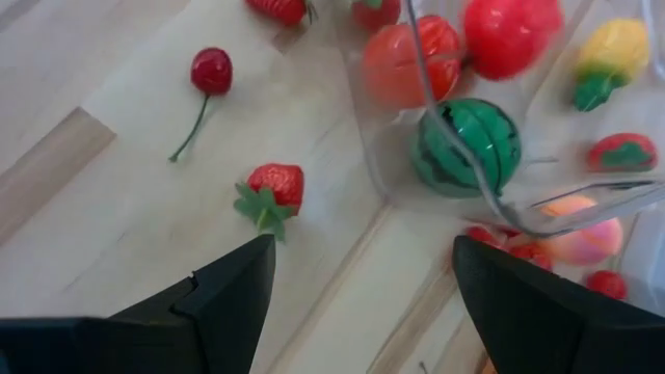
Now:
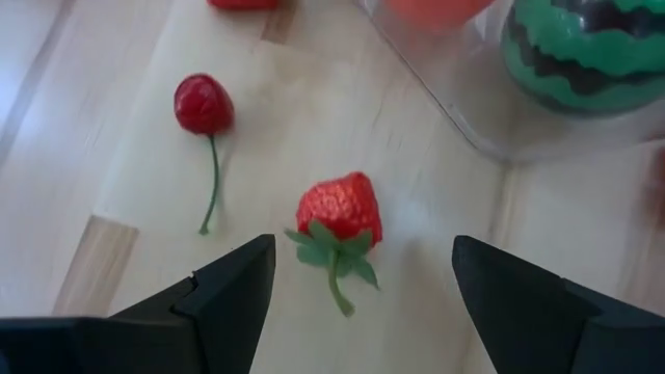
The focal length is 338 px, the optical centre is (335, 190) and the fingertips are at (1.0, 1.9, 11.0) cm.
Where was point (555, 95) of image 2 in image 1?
[424, 173]
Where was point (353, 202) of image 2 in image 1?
[292, 185]
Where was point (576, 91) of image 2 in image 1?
[434, 176]
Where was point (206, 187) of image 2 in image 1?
[186, 127]
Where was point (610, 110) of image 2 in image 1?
[447, 194]
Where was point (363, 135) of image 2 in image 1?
[309, 144]
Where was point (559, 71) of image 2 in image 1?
[429, 161]
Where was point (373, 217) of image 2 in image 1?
[299, 199]
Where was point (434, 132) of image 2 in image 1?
[353, 163]
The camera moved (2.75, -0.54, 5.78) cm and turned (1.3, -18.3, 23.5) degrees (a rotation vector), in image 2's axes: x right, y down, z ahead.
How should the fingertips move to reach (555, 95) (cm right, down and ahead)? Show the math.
Match in image 1: (424, 173)
Lens distortion: small, but the parallax is too slight for a reliable depth
Estimated depth ≈ 11.3 cm
Right of the camera = (x - centre x) * depth / focal length = (555 - 335) * 11.3 / 338 = 7.4 cm
Down from the camera = (y - centre y) * depth / focal length = (95 - 190) * 11.3 / 338 = -3.2 cm
From the fingertips = (right, down, depth) - fingertips = (7.4, -3.2, 11.3) - (1.0, 1.9, 11.0) = (6.4, -5.1, 0.3) cm
Between the fingers? no
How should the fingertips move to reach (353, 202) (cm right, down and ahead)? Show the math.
Match in image 1: (292, 185)
Lens distortion: small
With the camera's turn undone = (292, 185) rotated by (-1.3, 18.3, -23.5) degrees = (401, 188)
Shift in x = 401 - 353 = 48 px
Pixels from centre = 401 - 335 = 66 px
Depth = (focal length * move right - pixels from centre * move ahead) / shift = (338 * 2.75 - 66 * 5.78) / 48 = (929.5 - 381.48) / 48 = 548.02 / 48 = 11.4 cm
Right of the camera = (x - centre x) * depth / focal length = (353 - 335) * 11.4 / 338 = 0.6 cm
Down from the camera = (y - centre y) * depth / focal length = (202 - 190) * 11.4 / 338 = 0.4 cm
From the fingertips = (right, down, depth) - fingertips = (0.6, 0.4, 11.4) - (1.0, 1.9, 11.0) = (-0.4, -1.5, 0.4) cm
Between the fingers? maybe
